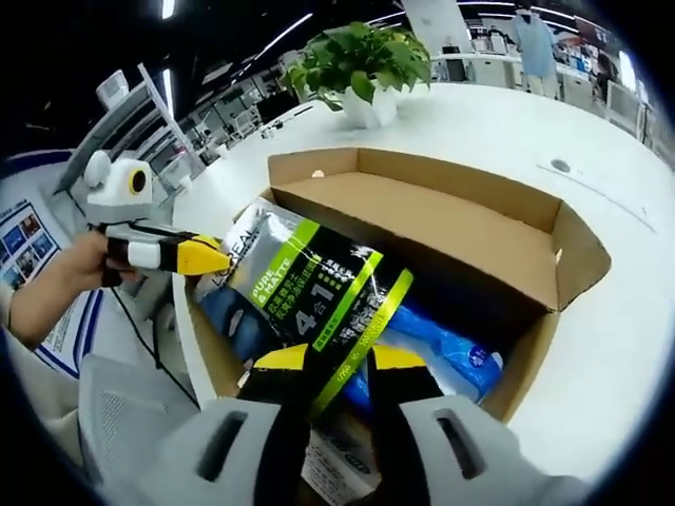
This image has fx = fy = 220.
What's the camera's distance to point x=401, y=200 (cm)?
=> 20.2 cm
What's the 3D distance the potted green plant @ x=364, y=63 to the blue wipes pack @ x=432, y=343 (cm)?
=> 51.4 cm
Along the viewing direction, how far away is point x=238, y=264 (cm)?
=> 17.1 cm
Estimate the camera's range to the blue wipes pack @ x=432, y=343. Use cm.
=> 12.7 cm
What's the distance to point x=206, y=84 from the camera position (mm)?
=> 4104 mm
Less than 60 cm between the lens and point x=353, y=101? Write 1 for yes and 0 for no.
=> 1
